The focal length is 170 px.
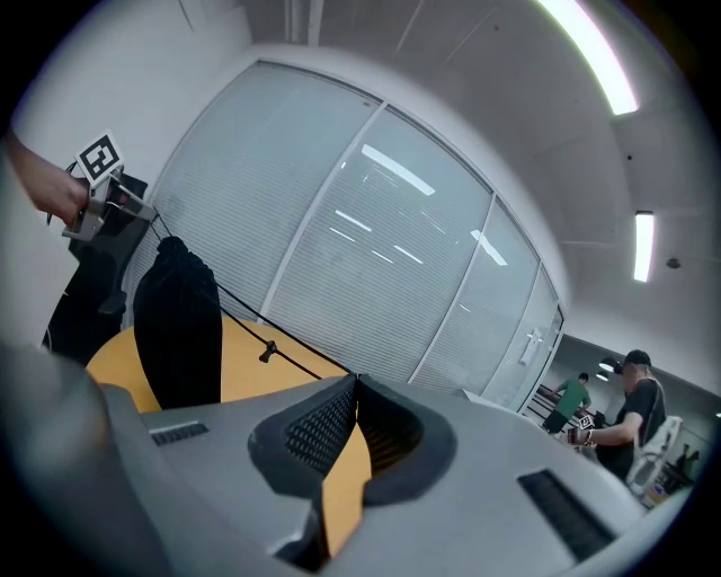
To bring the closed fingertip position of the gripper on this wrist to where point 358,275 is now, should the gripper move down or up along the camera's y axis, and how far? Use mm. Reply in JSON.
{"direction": "up", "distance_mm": 143}

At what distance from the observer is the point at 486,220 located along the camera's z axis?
1.106 metres

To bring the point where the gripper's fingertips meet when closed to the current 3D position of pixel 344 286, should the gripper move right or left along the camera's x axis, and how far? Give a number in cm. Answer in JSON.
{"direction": "left", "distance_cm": 8.3}

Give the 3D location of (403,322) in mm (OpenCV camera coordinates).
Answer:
(279, 201, 1061)

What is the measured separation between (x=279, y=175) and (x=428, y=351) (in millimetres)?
1457

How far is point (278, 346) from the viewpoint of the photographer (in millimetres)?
727

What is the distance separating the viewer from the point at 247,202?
2.468 ft

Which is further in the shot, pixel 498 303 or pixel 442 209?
pixel 498 303

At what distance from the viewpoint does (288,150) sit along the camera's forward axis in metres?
0.749

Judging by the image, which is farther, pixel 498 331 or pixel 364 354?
pixel 498 331

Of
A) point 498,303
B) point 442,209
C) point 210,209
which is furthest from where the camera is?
point 498,303

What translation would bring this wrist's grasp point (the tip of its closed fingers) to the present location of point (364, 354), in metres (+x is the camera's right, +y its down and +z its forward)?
(0.033, 0.343, 0.927)

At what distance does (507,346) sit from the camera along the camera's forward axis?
1.438 m

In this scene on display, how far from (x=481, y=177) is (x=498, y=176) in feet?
1.023

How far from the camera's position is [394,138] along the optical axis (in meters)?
0.861

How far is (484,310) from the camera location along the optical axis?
123.8cm

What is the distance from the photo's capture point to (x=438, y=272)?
1.065 metres

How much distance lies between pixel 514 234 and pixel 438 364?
4.527 feet

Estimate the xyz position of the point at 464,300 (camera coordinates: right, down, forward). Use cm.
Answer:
(78.1, 6.6, 115.7)

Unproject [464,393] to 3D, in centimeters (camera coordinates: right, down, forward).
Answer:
(93.6, 91.9, 125.0)

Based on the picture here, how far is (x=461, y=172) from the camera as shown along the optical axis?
100.2 cm

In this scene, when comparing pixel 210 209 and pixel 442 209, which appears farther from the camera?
pixel 442 209

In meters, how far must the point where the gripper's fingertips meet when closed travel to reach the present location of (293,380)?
0.585

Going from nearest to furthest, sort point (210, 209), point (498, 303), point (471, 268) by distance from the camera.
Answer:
point (210, 209) → point (471, 268) → point (498, 303)

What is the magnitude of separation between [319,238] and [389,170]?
1.944 feet

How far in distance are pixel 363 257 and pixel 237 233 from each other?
2.319ft

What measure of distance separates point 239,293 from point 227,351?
42.1 centimetres
